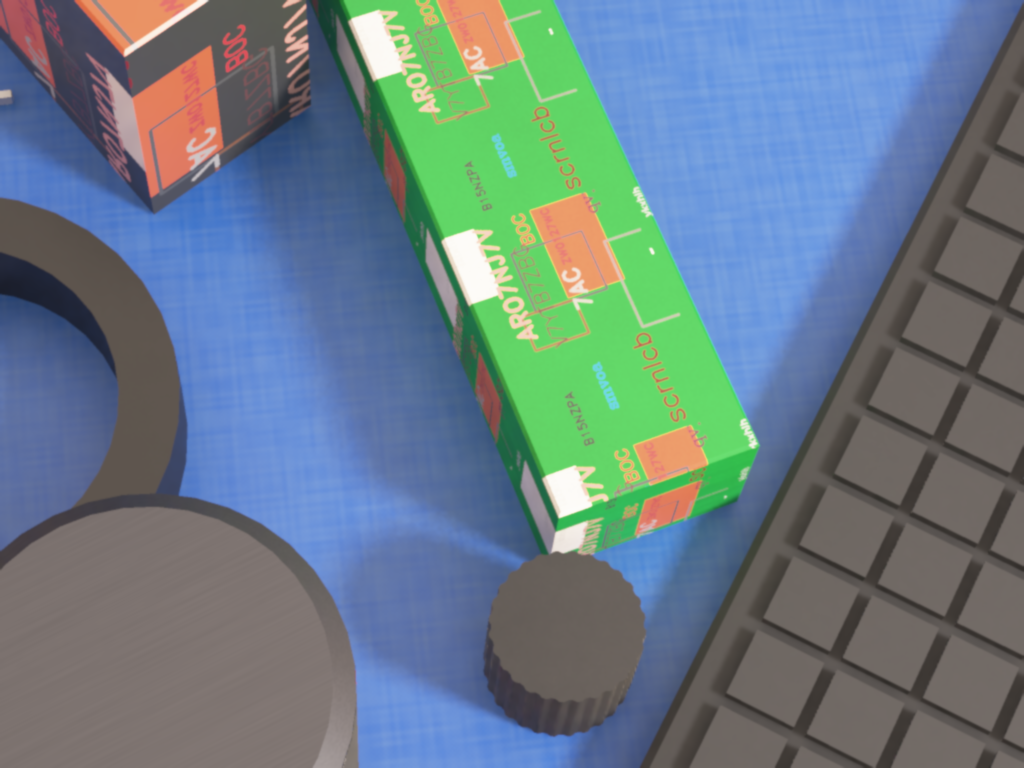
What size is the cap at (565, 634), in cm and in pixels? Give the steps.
Actual size: about 4.1 cm
Opposite edges: (546, 733), (581, 555)
Size in the image = sqrt((581 - 546)^2 + (733 - 555)^2) = 181 px
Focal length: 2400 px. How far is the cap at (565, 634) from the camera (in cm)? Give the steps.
Depth = focal length * actual size / size in the image = 2400 * 4.1 / 181 = 54.4 cm
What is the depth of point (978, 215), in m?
0.563
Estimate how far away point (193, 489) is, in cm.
54.3
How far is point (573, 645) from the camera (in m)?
0.504
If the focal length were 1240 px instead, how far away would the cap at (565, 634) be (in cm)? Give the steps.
Depth = focal length * actual size / size in the image = 1240 * 4.1 / 181 = 28.1 cm
